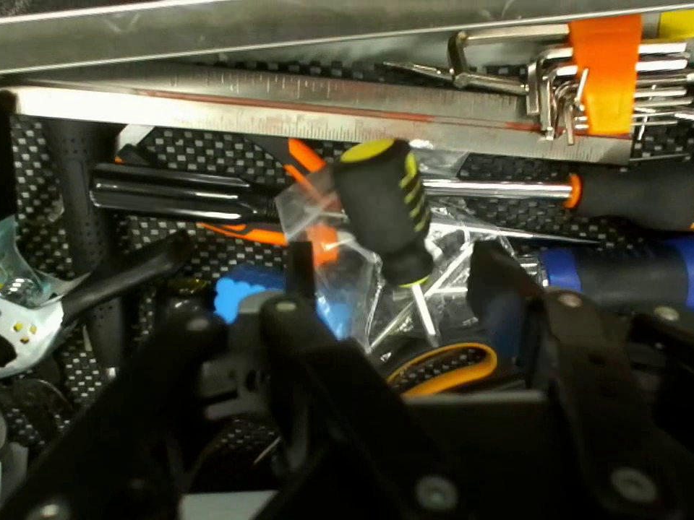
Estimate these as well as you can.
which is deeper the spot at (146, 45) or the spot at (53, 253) spot at (53, 253)
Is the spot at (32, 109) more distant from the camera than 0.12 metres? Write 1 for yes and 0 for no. 1
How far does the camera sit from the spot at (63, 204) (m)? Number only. 0.26
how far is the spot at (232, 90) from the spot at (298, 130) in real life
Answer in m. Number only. 0.03
